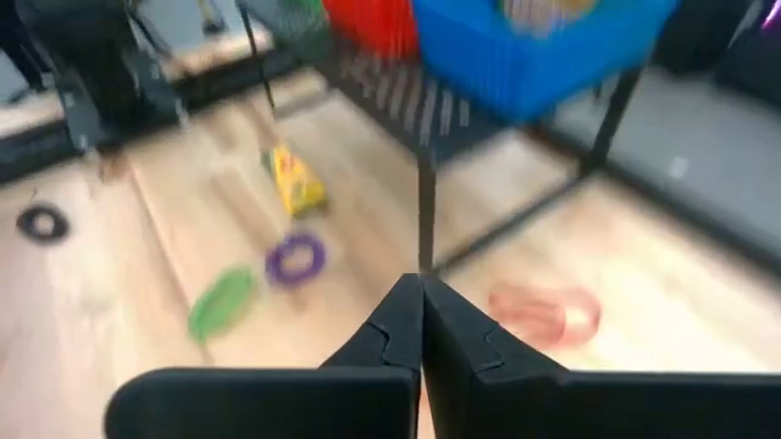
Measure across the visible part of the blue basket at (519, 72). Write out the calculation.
True size: about 15.4 cm
Opposite edges: (425, 60), (642, 60)
Apparent size = 642 - 425 = 217 px
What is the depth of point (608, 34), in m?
0.223
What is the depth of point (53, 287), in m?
0.341
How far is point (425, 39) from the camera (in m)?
0.263
